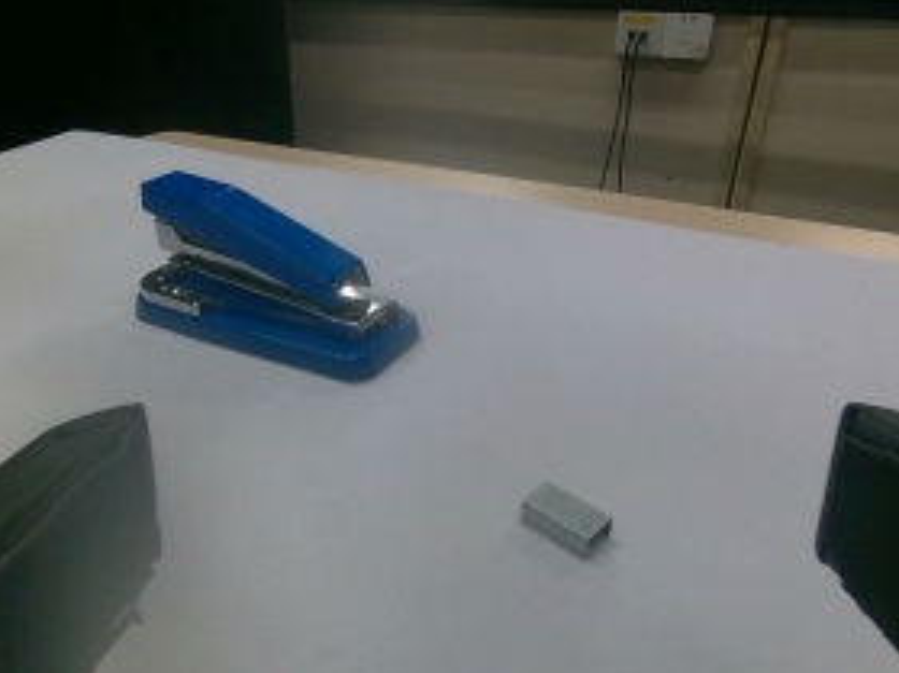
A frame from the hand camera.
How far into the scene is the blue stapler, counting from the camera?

29.9 cm

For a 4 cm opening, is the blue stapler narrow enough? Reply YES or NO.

NO

